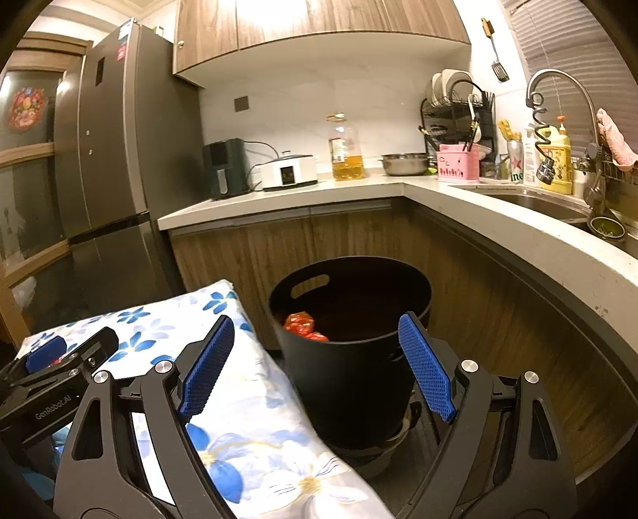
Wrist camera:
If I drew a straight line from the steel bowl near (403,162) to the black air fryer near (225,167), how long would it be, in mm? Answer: 872 millimetres
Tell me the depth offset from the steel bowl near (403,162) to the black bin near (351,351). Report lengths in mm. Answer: -834 millimetres
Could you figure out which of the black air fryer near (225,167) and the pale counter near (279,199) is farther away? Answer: the black air fryer
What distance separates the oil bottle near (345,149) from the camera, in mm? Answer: 1067 millimetres
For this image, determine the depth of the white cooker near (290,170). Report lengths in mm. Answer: 1014 millimetres
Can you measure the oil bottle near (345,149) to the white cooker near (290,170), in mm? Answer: 291 millimetres
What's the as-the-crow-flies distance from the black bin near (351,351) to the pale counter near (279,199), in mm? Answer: 689 millimetres
